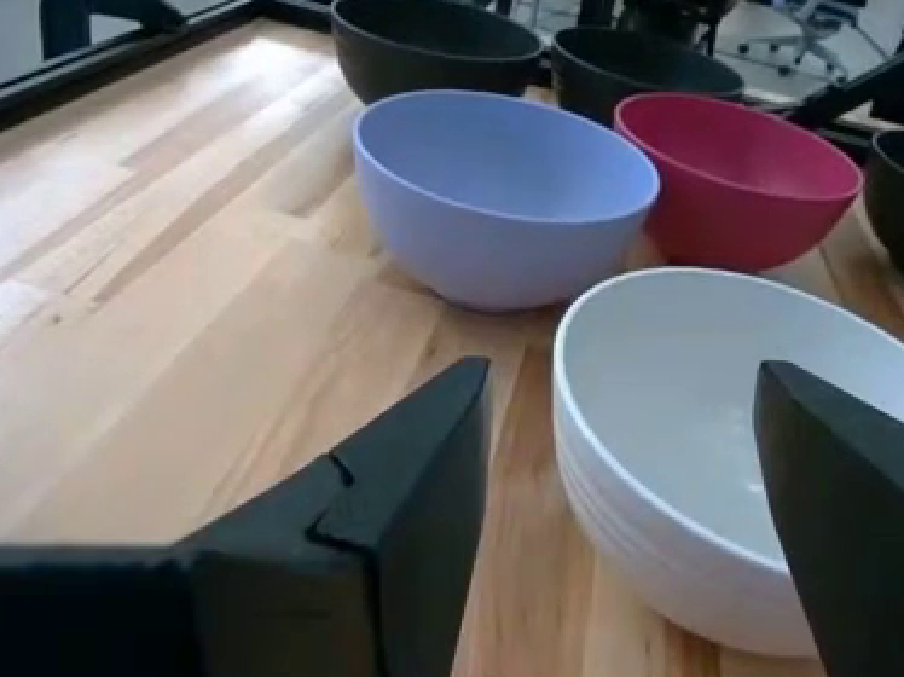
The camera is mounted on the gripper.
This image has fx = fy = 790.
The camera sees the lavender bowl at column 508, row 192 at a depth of 45.5cm.
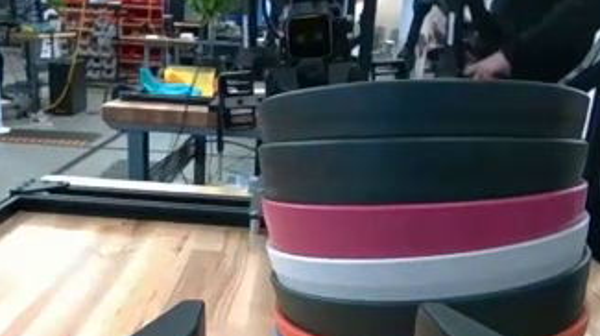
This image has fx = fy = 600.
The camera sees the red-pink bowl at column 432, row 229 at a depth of 21.6cm.
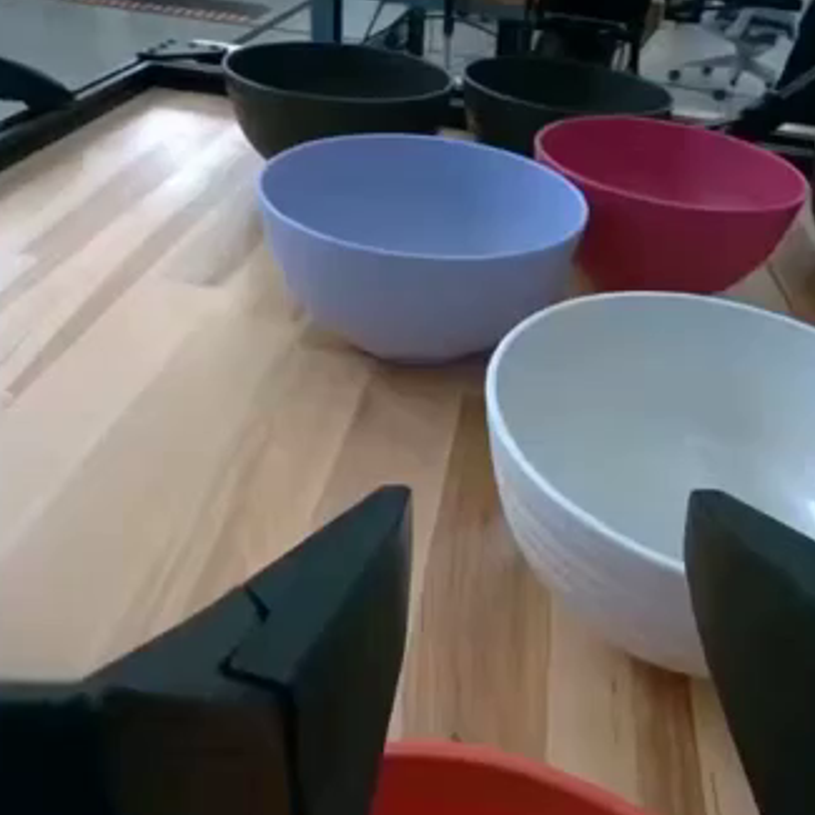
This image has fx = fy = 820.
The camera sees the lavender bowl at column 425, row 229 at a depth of 44.1cm.
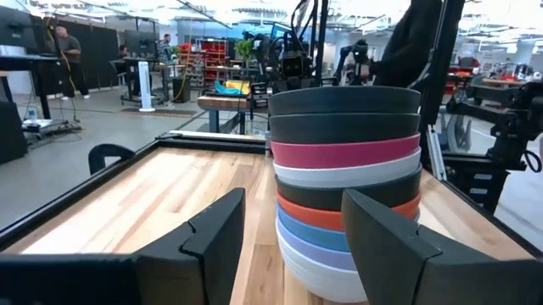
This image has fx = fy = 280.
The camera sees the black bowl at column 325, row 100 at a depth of 21.8cm.
